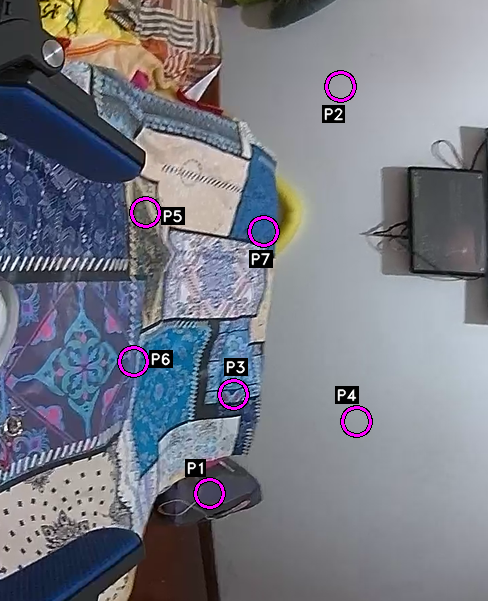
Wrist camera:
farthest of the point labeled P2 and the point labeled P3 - The point labeled P2.
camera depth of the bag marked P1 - 155 cm.
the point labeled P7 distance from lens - 94 cm.
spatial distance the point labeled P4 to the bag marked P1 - 67 cm.
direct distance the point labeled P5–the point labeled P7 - 39 cm.
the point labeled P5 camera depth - 60 cm.
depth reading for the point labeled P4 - 159 cm.
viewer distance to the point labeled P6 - 53 cm.
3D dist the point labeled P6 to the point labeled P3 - 42 cm.
